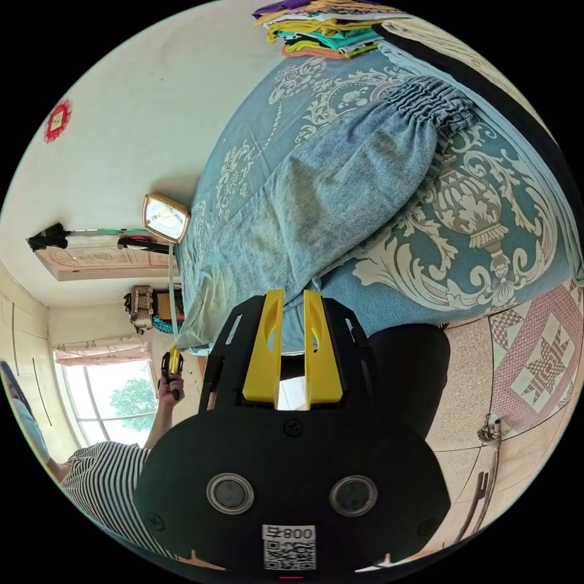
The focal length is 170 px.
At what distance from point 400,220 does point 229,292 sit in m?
0.45

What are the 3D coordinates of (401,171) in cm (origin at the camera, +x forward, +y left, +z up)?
(13.1, -11.6, 13.5)

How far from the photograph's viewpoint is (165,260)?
1.80 m

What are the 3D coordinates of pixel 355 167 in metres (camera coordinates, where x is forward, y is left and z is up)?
(0.172, -0.078, 0.164)

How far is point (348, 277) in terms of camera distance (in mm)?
212

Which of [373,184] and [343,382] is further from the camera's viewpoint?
[373,184]

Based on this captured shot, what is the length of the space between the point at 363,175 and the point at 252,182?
347 millimetres

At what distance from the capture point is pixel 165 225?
3.520 feet

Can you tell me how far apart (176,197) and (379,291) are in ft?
4.66

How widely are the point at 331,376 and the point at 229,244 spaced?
0.49 m

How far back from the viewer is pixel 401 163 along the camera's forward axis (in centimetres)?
12.9

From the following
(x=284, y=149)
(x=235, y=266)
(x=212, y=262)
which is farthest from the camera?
(x=212, y=262)

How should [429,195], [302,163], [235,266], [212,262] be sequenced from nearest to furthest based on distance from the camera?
[429,195], [302,163], [235,266], [212,262]

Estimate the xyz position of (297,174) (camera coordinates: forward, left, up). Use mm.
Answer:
(246, -6, 207)

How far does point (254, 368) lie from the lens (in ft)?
0.22

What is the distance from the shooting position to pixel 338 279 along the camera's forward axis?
0.729 feet

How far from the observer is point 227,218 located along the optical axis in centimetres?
52.0

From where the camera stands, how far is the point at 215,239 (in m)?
0.57

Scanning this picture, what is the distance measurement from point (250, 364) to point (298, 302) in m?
0.20

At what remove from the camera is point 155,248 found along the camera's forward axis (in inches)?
49.39

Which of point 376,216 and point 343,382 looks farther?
point 376,216

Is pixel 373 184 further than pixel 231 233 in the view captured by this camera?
No

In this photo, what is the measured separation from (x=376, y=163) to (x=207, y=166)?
1061mm
